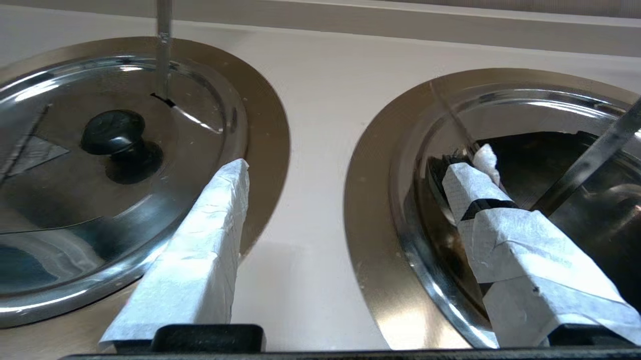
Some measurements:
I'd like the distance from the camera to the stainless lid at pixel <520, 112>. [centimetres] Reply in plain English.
The stainless lid at pixel <520, 112> appears at a camera distance of 26.8 cm.
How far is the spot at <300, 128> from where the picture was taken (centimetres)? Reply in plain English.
The spot at <300, 128> appears at a camera distance of 26.2 cm.
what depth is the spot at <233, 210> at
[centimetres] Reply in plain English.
The depth of the spot at <233, 210> is 9.7 cm.
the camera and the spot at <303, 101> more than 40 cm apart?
No
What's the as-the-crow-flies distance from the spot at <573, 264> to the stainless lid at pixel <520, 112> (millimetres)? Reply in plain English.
The straight-line distance between the spot at <573, 264> and the stainless lid at pixel <520, 112> is 236 mm.
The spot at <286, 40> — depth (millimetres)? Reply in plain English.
The spot at <286, 40> is at a depth of 331 mm.
